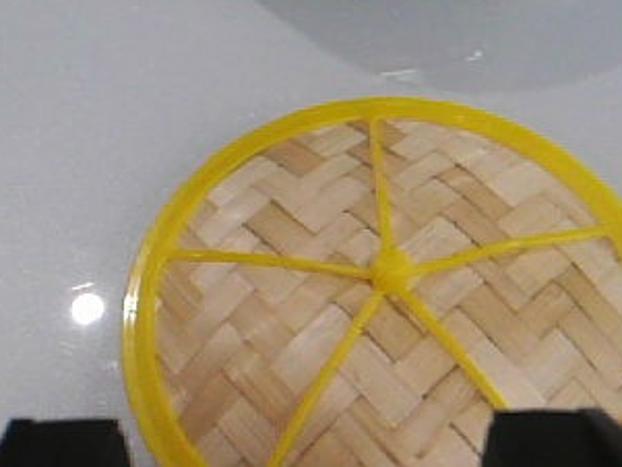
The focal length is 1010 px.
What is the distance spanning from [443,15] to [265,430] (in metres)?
0.252

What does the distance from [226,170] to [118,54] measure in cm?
11.3

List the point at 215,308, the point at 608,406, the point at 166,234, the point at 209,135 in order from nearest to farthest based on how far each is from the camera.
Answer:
the point at 608,406 < the point at 215,308 < the point at 166,234 < the point at 209,135

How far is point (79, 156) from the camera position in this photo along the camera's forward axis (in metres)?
0.488

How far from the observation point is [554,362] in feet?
1.270

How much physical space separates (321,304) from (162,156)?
134 millimetres

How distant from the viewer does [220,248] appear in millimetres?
425

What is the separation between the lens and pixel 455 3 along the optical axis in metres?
0.531

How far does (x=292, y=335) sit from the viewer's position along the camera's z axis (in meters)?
0.393

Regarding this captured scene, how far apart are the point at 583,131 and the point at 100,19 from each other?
0.255 m

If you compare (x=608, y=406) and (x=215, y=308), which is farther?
(x=215, y=308)

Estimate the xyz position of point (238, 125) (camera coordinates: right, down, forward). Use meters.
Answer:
(-0.035, -0.053, 0.494)

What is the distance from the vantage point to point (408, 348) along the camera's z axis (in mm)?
384

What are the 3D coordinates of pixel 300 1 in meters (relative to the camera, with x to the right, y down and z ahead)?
(-0.006, -0.123, 0.538)

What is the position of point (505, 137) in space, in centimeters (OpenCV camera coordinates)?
(8.6, -4.3, 45.6)

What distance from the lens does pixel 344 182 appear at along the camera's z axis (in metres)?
0.436

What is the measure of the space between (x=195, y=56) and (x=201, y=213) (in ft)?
0.377

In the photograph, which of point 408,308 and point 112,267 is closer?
point 408,308

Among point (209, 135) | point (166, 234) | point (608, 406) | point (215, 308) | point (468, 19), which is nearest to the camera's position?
point (608, 406)

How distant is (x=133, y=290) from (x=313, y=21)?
0.610ft

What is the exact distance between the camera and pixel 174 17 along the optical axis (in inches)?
21.09

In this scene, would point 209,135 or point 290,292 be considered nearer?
point 290,292

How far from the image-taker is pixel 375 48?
0.517 meters
